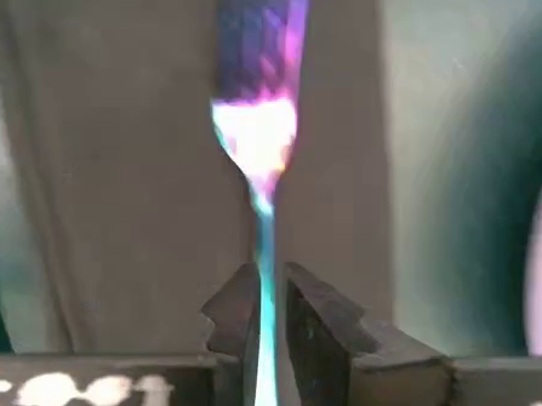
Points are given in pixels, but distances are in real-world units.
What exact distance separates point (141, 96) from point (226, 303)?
0.233ft

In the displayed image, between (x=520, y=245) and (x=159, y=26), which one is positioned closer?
(x=159, y=26)

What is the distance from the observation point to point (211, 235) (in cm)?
12.8

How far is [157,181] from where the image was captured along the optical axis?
4.75 inches

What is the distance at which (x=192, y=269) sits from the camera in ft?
0.422

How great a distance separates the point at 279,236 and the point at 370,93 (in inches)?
2.24

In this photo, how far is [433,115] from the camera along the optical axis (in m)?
0.143

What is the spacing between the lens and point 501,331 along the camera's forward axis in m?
0.166

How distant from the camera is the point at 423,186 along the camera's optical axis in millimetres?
147

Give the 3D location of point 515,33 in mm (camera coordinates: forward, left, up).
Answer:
(144, -85, 59)

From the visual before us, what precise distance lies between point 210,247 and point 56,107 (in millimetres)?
63

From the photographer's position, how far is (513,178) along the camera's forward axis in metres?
0.153

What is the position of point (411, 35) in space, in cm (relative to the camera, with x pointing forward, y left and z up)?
(13.6, -4.7, 5.6)

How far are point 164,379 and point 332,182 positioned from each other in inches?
4.34

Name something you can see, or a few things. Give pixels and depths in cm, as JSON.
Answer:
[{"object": "iridescent fork", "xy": [258, 124], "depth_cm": 11.6}]

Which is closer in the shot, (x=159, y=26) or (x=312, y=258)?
(x=159, y=26)

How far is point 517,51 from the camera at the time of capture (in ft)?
0.473

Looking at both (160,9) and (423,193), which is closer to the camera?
(160,9)
